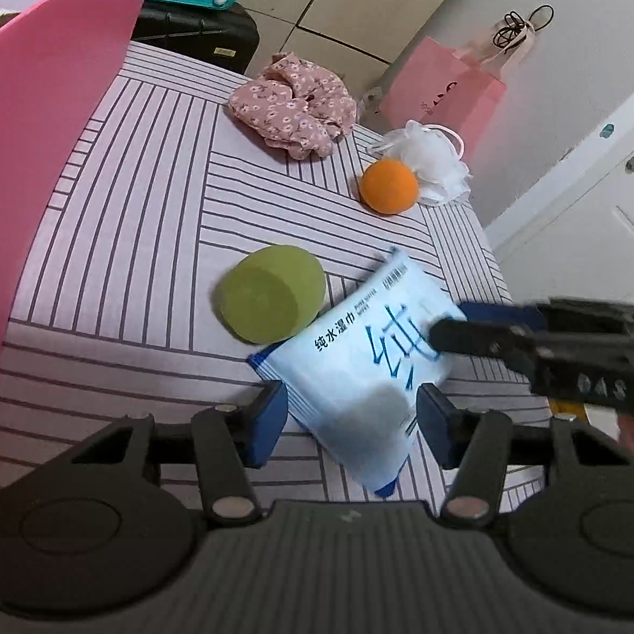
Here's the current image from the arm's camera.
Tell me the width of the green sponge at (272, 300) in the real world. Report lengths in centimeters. 5.1
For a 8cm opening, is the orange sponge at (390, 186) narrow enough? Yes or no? Yes
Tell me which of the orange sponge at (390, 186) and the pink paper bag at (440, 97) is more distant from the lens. pink paper bag
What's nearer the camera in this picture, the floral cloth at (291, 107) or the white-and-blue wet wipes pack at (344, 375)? white-and-blue wet wipes pack
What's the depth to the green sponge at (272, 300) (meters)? 0.160
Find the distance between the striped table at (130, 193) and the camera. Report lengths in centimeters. 17.8
